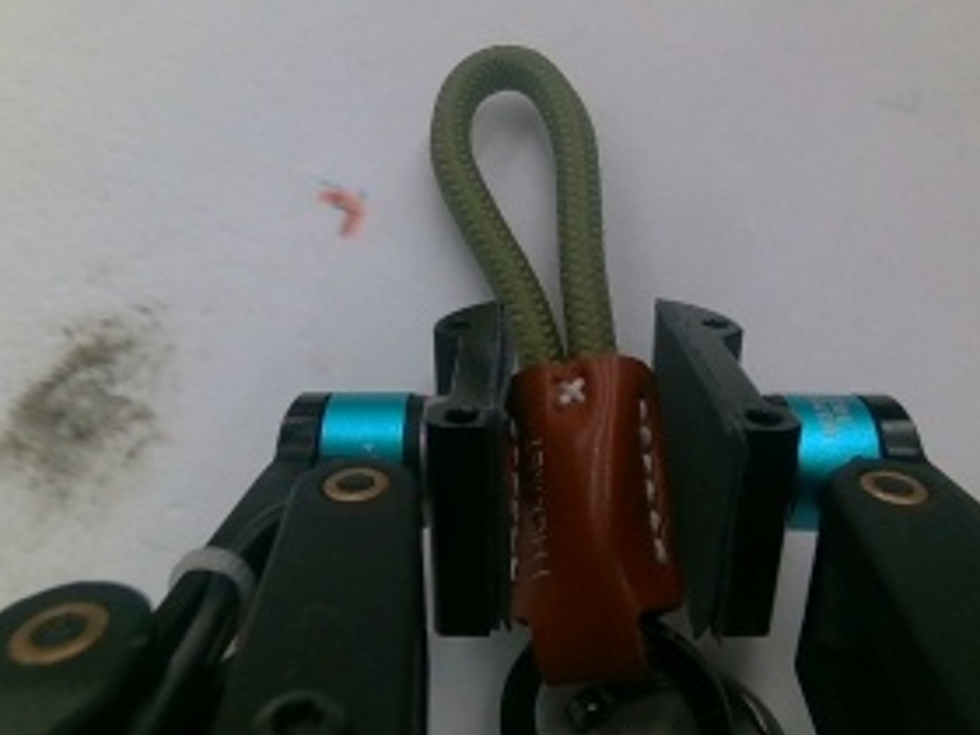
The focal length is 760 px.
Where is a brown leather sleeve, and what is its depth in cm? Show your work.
Pixel: (568, 449)
Edge pixels: (596, 355), (596, 680)
Size in the image = 680 - 355 = 325 px
True size ~ 3.8 cm
Distance = focal length * true size / size in the image = 760 * 3.8 / 325 = 8.9 cm
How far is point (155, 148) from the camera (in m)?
0.146
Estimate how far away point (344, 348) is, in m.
0.125
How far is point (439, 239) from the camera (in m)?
0.133
